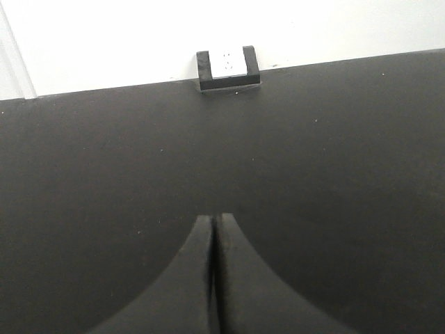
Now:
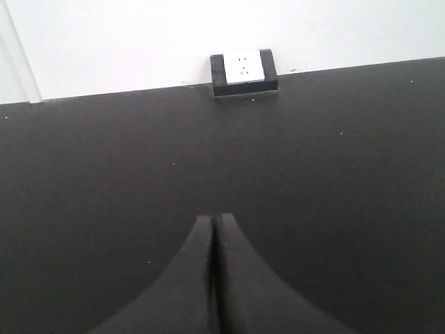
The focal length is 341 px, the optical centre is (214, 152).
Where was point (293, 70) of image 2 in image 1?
[274, 65]
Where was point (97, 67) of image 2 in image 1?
[89, 64]
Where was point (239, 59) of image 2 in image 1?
[224, 55]
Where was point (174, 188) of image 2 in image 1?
[163, 171]
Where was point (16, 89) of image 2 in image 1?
[11, 86]
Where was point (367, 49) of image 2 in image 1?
[342, 45]
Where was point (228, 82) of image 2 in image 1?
[213, 77]
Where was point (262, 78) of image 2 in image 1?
[245, 72]
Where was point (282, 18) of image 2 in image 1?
[263, 16]
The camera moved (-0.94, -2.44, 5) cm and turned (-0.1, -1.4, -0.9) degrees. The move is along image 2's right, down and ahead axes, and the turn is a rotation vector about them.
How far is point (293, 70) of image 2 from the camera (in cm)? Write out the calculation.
Match in image 1: (274, 65)
Lens distortion: small
Corrected for the turn = (274, 65) rotated by (0.1, 1.4, 0.9) degrees = (284, 65)
Disparity in x = 284 - 293 = -9 px, too small to triangulate
Depth by eye ~ 83.9 cm
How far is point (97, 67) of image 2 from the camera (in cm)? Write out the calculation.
Match in image 1: (89, 64)
Lens distortion: small
Corrected for the turn = (89, 64) rotated by (0.1, 1.4, 0.9) degrees = (100, 62)
Disparity in y = 62 - 67 = -5 px, too small to triangulate
Depth by eye ~ 80.6 cm
